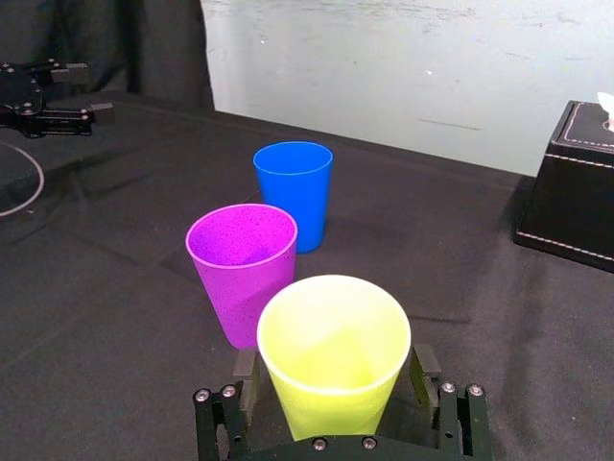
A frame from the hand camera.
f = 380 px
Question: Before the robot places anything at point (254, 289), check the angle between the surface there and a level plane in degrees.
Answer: 82 degrees

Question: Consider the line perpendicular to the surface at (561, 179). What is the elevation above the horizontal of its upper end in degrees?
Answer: 2 degrees

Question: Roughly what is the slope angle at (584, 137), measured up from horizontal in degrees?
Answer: 1 degree

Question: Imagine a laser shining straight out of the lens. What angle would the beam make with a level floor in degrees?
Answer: 35 degrees

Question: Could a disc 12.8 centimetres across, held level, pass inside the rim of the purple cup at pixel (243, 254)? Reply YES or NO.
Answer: NO

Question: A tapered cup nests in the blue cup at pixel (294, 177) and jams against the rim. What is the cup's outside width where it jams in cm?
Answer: 6.0 centimetres

